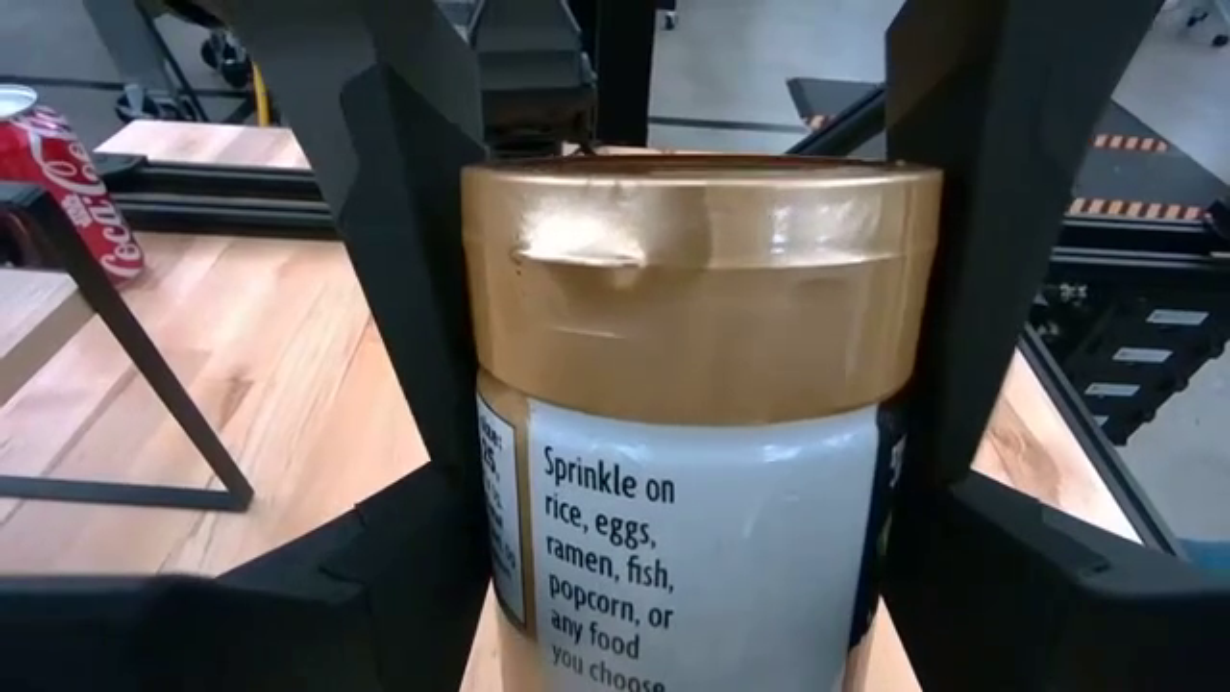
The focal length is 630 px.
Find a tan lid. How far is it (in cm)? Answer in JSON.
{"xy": [698, 285], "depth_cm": 5.7}
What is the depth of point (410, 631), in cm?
7.0
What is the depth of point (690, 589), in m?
0.066
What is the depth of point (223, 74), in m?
2.430
